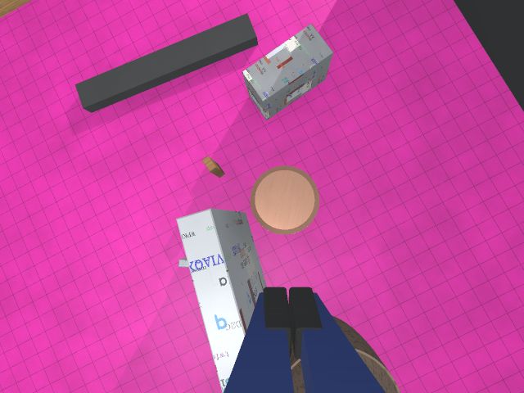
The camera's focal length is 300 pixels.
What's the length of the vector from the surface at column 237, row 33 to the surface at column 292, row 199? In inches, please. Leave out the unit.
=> 9.7
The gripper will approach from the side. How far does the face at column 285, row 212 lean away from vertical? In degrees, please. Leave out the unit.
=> 90
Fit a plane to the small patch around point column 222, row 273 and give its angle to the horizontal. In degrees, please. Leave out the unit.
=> 1
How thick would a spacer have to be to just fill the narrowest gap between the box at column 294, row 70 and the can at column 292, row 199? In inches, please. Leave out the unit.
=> 3.1
